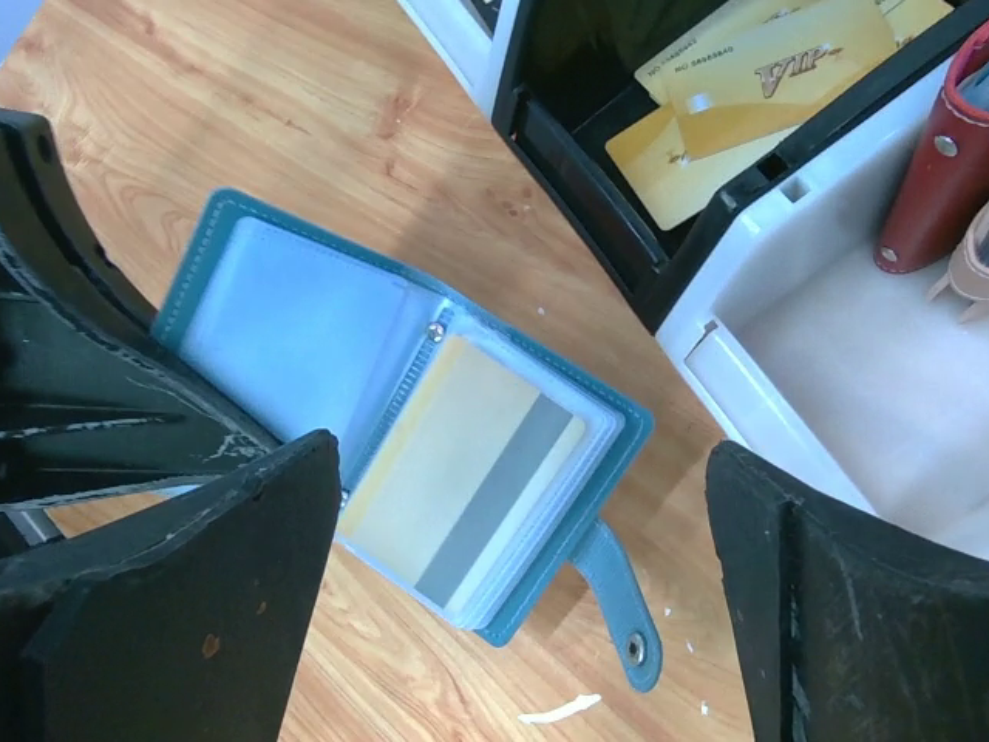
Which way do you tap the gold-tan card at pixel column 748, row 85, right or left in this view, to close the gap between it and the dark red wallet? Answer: right
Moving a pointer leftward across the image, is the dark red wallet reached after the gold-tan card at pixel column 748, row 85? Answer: no
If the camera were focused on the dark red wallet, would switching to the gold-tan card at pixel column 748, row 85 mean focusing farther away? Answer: yes
